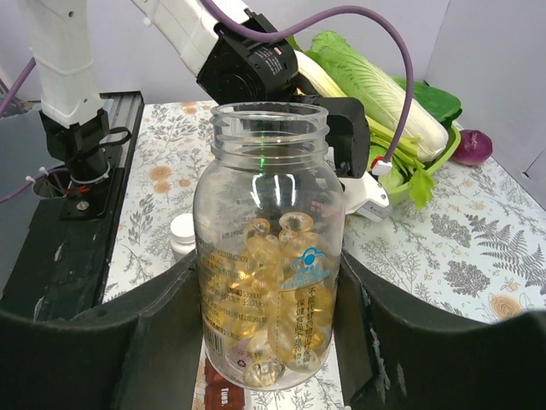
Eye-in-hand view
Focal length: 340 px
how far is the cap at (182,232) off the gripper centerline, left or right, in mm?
left 107 millimeters
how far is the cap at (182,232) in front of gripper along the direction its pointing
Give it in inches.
about 6.1 inches
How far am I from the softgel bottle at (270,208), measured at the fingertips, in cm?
about 6.0 centimeters
